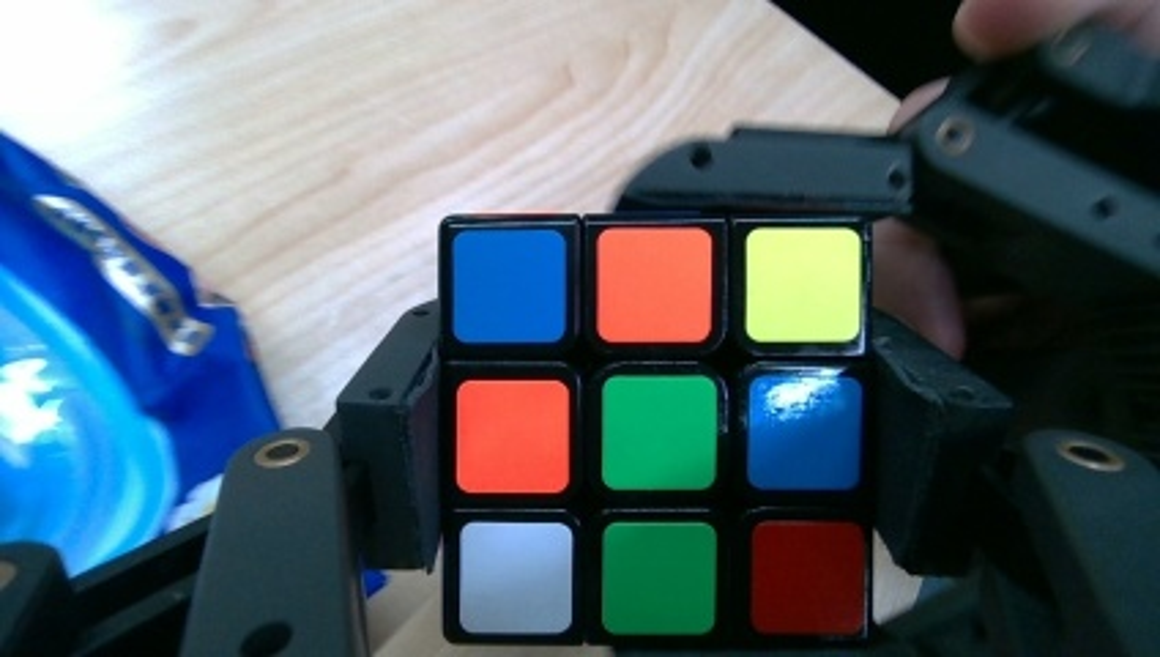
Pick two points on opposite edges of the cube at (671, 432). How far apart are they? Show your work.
True size ≈ 5.8 cm
Edges: (441, 432), (868, 432)
Size in pixels = 868 - 441 = 427 px
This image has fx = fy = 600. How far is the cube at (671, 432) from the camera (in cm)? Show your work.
Depth = focal length × true size / size in pixels = 600 × 5.8 / 427 = 8.1 cm
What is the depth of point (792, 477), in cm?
8.0
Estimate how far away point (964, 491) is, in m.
0.068
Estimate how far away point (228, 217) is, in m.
0.199
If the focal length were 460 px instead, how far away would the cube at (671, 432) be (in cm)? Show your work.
Depth = focal length × true size / size in pixels = 460 × 5.8 / 427 = 6.2 cm
